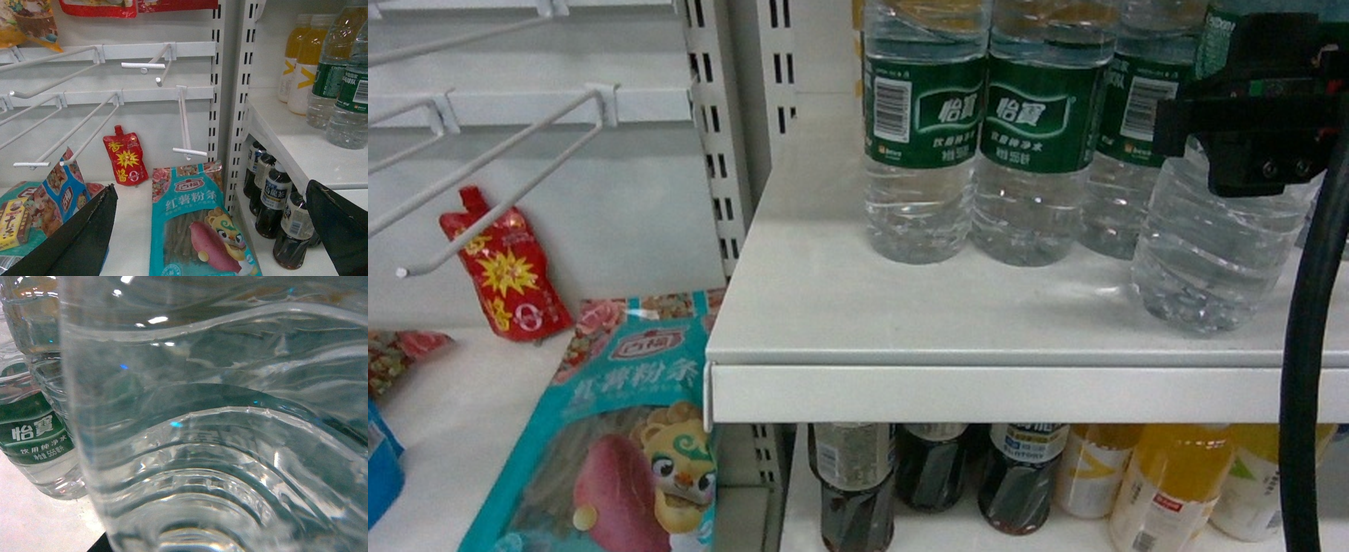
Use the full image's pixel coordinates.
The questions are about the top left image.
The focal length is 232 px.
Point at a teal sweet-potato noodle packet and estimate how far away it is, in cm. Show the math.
Position in the image: (196, 230)
Edges: (208, 263), (225, 242)
Size in the image = sqrt((225 - 208)^2 + (263 - 242)^2) = 27 px
True size ≈ 5.2 cm
Distance = focal length * true size / size in the image = 232 * 5.2 / 27 = 44.7 cm
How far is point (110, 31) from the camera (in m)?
0.472
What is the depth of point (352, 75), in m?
0.324
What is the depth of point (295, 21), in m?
0.498
